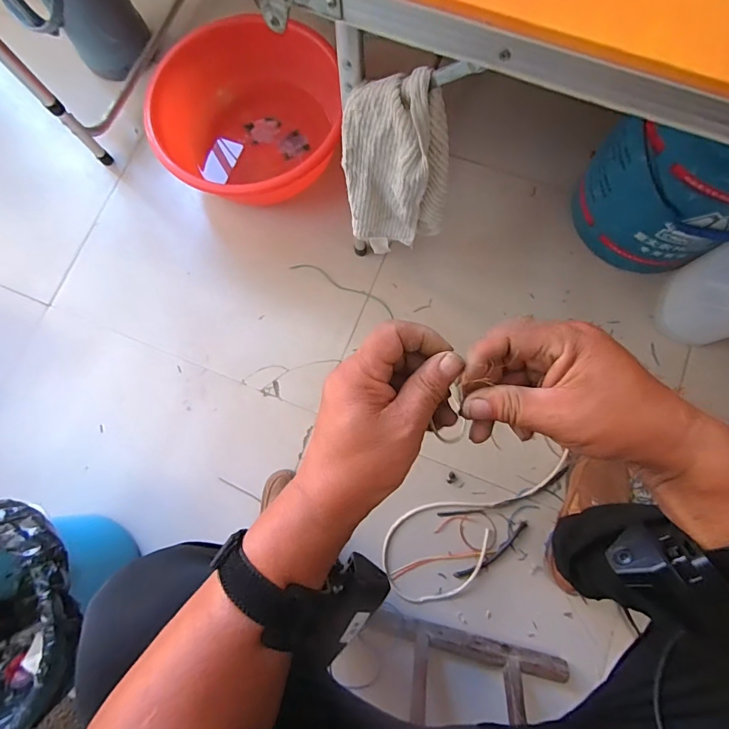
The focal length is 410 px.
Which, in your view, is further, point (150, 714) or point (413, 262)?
point (413, 262)

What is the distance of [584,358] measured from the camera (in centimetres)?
23.1

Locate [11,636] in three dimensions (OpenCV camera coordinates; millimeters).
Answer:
(-551, 425, 640)

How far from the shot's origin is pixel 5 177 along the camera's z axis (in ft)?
2.888

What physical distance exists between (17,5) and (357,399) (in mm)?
1036

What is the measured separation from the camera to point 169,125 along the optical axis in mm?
761

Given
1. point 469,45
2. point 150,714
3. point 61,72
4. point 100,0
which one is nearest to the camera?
point 150,714

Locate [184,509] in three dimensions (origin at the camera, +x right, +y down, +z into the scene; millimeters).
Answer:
(-322, 259, 732)

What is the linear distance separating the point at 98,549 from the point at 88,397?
29.4 cm

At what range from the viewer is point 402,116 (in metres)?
0.393

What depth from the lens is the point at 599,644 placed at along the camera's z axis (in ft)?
2.176

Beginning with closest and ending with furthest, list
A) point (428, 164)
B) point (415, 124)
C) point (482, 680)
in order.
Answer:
point (415, 124)
point (428, 164)
point (482, 680)

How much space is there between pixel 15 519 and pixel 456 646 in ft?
2.219

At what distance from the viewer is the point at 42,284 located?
33.06 inches

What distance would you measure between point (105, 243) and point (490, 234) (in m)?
0.776

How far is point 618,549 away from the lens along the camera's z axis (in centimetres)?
25.4

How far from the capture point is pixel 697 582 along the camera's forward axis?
0.230m

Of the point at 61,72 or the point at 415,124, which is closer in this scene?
the point at 415,124

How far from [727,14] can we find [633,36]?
0.207 ft

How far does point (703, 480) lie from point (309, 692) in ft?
1.129

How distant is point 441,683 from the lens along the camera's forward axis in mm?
664

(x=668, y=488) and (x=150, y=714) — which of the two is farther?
(x=668, y=488)

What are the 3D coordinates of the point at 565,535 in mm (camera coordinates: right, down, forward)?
(305, 260, 622)
